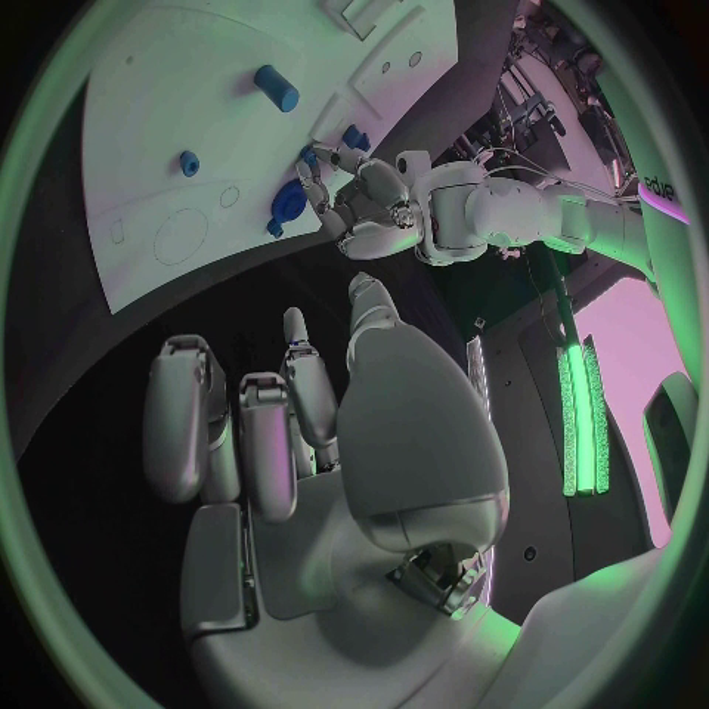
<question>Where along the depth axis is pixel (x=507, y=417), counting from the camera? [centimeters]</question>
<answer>Approx. 196 cm</answer>
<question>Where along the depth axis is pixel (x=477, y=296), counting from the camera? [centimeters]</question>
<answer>Approx. 264 cm</answer>
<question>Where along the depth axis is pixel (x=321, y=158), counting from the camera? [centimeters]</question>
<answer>Approx. 20 cm</answer>
